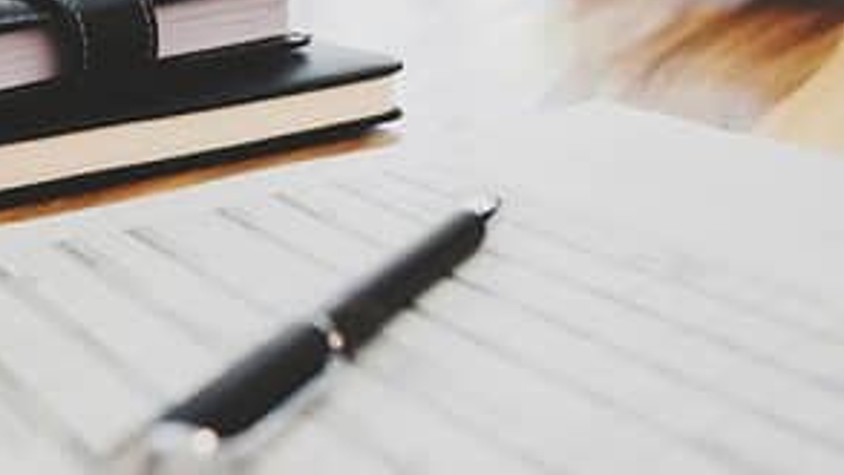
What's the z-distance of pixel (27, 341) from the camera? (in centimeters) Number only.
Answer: 63.7
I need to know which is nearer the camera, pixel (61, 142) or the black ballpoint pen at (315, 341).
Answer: black ballpoint pen at (315, 341)
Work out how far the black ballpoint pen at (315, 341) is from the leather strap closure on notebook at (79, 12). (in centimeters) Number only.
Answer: 17.8
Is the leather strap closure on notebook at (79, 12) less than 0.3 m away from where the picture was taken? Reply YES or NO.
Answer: NO
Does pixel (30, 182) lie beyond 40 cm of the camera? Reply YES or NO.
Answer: YES
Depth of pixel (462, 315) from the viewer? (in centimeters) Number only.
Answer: 65.0
